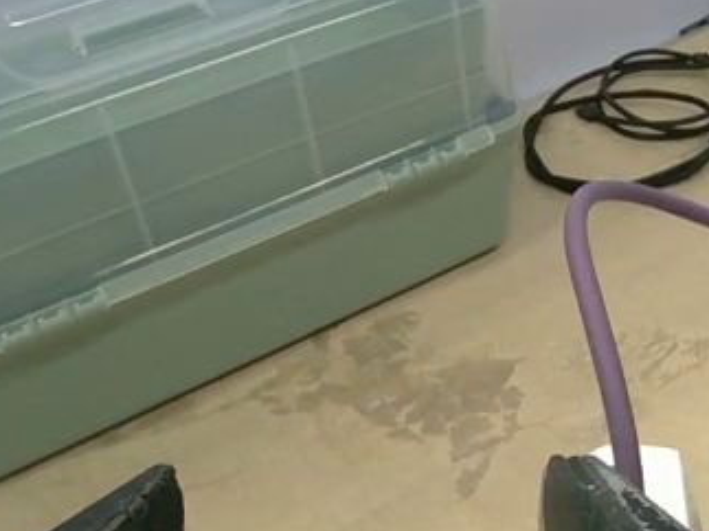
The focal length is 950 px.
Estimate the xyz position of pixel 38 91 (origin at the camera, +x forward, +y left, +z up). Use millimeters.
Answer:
(515, 165, 91)

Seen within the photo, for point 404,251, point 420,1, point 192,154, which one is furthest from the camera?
point 404,251

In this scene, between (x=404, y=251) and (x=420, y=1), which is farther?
(x=404, y=251)

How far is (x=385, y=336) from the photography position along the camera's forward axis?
640 mm

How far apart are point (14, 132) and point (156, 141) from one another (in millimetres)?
72

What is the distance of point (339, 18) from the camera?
55.6 centimetres

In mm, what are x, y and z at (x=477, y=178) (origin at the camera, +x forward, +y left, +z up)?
(640, -84, 58)

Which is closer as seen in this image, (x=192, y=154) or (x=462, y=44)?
(x=192, y=154)

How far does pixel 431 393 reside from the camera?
23.21 inches

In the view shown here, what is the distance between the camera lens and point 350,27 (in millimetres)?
556

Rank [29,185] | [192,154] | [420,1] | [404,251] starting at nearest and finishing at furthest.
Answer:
[29,185]
[192,154]
[420,1]
[404,251]

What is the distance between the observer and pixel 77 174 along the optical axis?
0.513 metres

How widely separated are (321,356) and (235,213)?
0.125 meters

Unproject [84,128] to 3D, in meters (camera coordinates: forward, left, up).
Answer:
(0.505, 0.139, 0.070)

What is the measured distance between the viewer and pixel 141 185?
0.531 m

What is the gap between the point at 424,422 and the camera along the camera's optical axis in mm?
569

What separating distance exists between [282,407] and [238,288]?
8.1cm

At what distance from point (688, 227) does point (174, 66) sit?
0.391 metres

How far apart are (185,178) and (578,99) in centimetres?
45.3

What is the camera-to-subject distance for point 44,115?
49.9 centimetres

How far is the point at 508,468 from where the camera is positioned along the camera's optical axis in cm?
53.1

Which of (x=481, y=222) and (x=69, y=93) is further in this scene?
(x=481, y=222)

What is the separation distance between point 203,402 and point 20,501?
0.401 ft
